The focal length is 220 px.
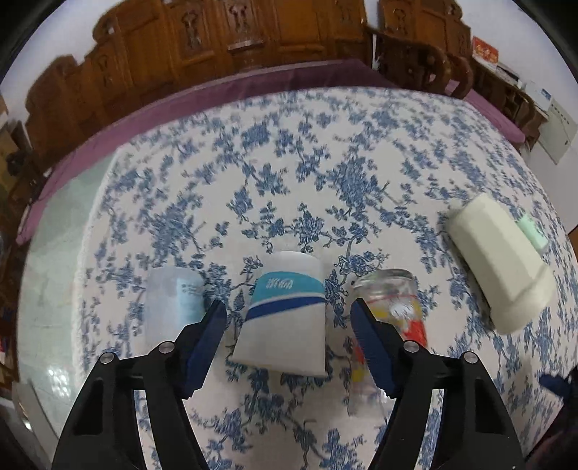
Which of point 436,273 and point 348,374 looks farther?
point 436,273

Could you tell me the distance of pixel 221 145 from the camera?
1.021 ft

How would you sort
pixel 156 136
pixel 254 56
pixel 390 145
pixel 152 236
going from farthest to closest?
pixel 254 56 → pixel 156 136 → pixel 390 145 → pixel 152 236

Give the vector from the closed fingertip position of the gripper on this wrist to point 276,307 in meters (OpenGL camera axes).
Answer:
(-0.008, -0.005, -0.009)

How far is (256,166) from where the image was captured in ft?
0.919

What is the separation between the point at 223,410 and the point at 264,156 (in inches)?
12.01

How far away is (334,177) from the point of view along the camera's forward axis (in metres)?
0.263

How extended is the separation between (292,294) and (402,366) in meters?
0.091

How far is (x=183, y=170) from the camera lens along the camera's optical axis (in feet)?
0.963

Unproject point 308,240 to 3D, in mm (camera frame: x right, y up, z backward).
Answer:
(20, 5, -224)

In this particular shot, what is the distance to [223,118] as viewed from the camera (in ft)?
1.161

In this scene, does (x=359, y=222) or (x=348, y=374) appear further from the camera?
(x=359, y=222)

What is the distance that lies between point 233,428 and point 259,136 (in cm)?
37.3

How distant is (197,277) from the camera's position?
0.183 metres

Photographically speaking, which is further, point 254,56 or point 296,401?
point 254,56

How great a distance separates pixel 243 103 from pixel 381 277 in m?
0.413

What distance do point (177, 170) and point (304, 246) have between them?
230 mm

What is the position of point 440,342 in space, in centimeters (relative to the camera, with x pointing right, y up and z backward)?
(14.7, -9.4, -16.3)

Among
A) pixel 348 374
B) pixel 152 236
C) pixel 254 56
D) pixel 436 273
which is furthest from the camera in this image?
pixel 254 56

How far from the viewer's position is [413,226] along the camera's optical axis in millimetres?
223

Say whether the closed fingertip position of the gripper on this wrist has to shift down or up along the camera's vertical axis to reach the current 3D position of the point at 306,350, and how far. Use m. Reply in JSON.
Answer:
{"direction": "down", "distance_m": 0.029}

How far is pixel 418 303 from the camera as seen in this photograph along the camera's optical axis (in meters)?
0.140

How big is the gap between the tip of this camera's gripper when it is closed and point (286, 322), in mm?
14

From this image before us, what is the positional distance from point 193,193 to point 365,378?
0.906 ft

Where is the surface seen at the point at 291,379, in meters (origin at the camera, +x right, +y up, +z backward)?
(0.002, -0.114, -0.166)

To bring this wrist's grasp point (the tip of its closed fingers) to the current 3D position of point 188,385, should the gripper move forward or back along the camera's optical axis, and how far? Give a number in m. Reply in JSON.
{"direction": "back", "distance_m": 0.069}

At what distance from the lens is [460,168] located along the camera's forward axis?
0.265 metres
